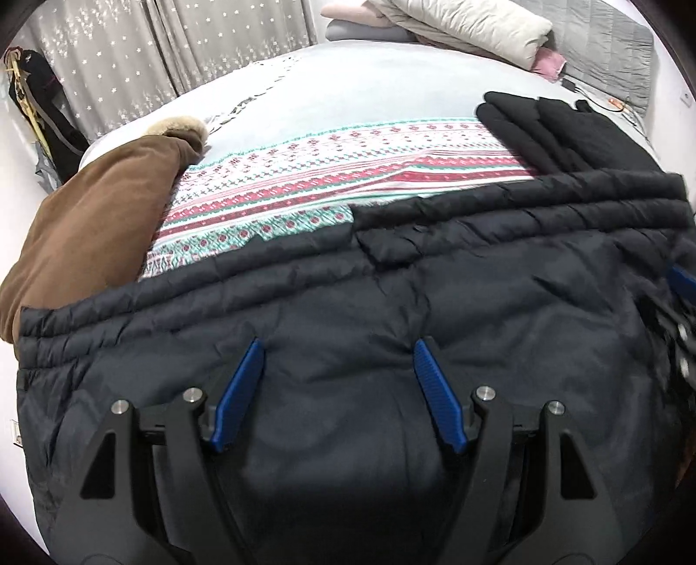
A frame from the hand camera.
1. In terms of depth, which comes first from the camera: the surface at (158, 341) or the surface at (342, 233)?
It looks like the surface at (158, 341) is nearer.
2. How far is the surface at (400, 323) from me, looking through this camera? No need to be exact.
It's roughly 12 centimetres from the lens.
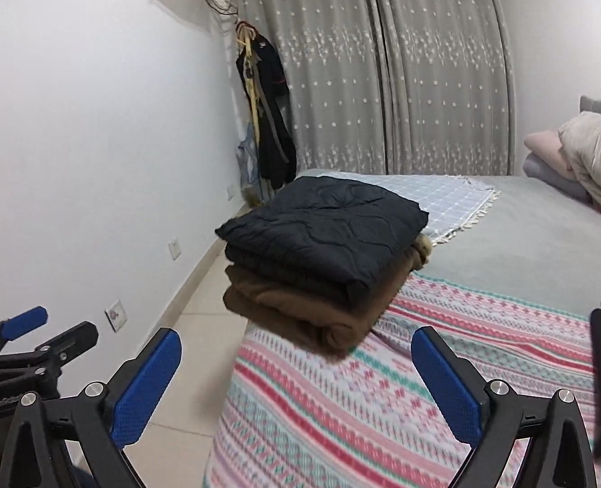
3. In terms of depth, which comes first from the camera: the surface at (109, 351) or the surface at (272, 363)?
It looks like the surface at (272, 363) is nearer.
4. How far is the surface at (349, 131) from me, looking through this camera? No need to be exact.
It's roughly 219 centimetres from the lens.
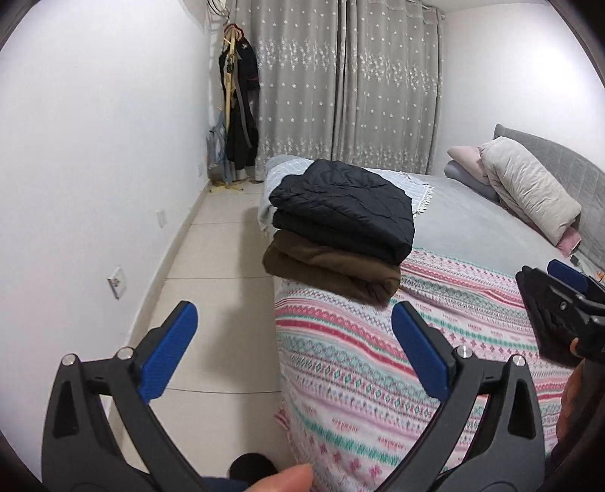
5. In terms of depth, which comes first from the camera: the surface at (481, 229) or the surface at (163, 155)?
It looks like the surface at (481, 229) is nearer.
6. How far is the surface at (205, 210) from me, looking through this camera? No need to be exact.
It's roughly 176 centimetres from the lens.
